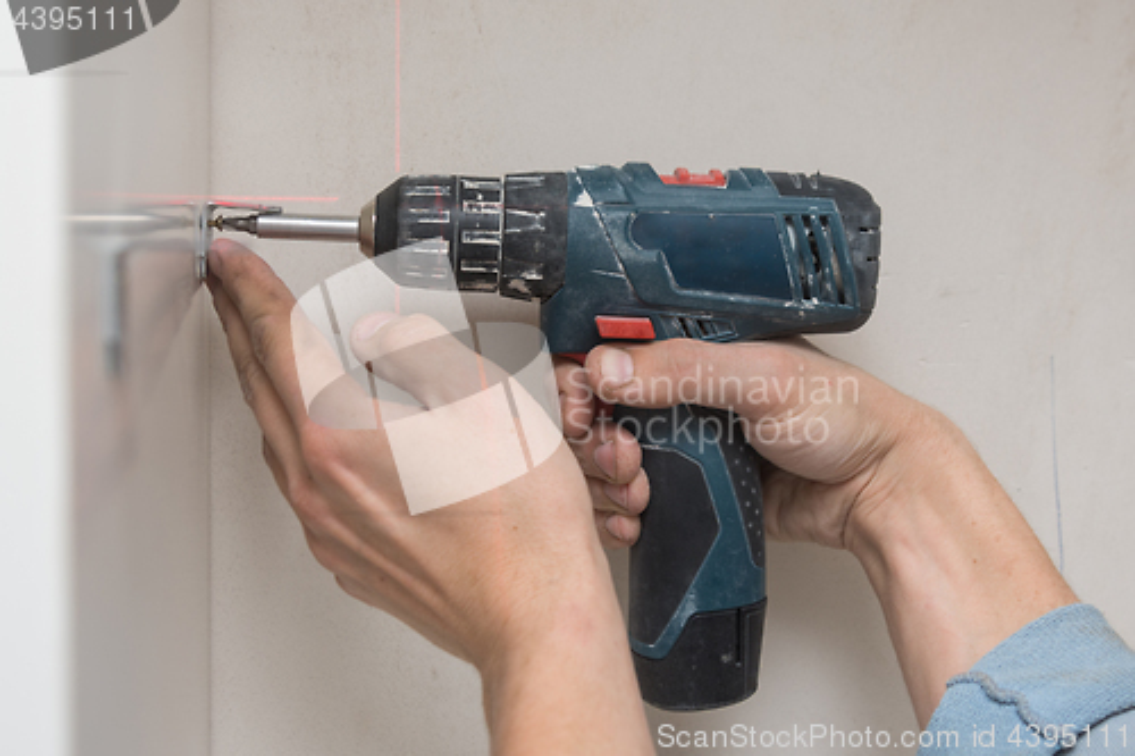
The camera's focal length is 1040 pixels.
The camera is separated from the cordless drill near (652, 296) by 0.35 metres.
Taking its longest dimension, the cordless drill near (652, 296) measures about 0.19 metres.
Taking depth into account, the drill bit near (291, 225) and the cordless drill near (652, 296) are 0.12 metres apart.
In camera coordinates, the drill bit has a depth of 0.35 metres.
